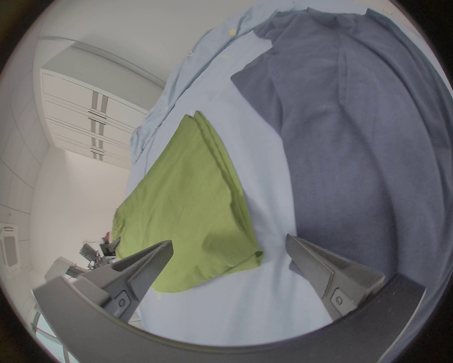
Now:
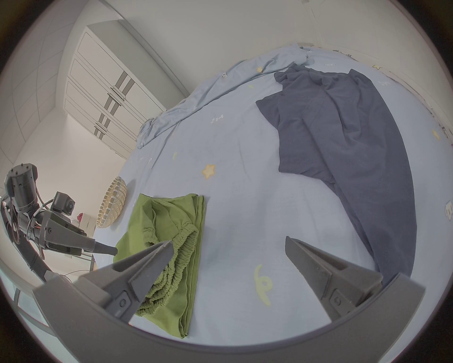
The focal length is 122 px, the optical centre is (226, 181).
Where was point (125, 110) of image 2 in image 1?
[111, 127]
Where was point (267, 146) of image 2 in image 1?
[261, 188]
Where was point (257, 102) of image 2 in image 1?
[233, 77]
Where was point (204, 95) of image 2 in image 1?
[174, 87]
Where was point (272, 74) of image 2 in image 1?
[251, 32]
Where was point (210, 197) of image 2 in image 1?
hidden
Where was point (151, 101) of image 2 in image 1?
[132, 109]
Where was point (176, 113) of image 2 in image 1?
[153, 118]
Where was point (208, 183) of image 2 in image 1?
hidden
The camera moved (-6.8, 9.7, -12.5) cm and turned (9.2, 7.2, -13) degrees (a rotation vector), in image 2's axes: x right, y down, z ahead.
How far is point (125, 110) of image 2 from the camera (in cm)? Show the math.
In image 1: (111, 127)
Lens distortion: too large to triangulate
Depth by eye ≈ 110.3 cm
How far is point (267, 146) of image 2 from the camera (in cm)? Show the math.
In image 1: (261, 188)
Lens distortion: small
Without the rotation = (261, 188) rotated by (-9.2, -7.2, 13) degrees = (241, 213)
Disparity in y = 213 - 146 = 67 px
Pixels from centre = 213 - 181 = 32 px
Depth = (focal length · move down - pixels from centre · move ahead) / disparity = (122 · 9.7 - 32 · (-12.5)) / 67 = (1183.4 - (-400)) / 67 = 1583.4 / 67 = 23.6 cm
